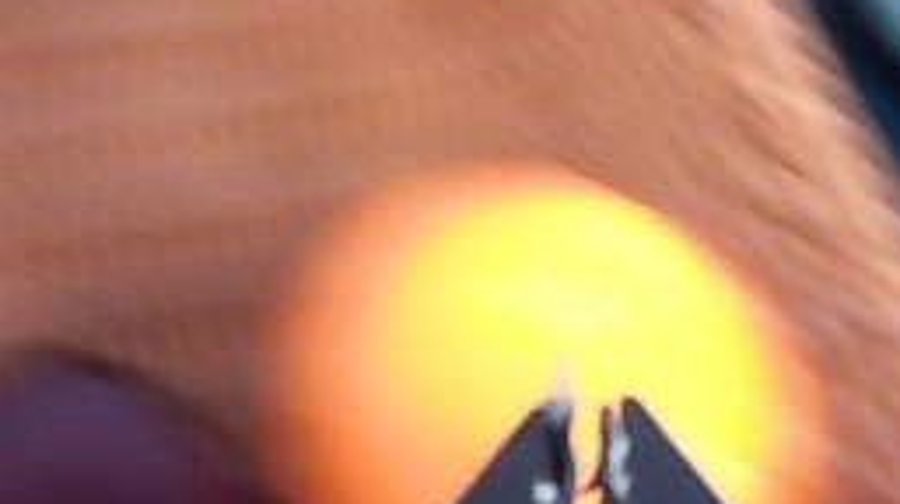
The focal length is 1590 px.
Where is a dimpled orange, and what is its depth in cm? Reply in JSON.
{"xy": [481, 288], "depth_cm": 23.3}
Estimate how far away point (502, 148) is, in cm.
32.3
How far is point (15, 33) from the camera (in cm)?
31.6
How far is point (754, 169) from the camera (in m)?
0.274
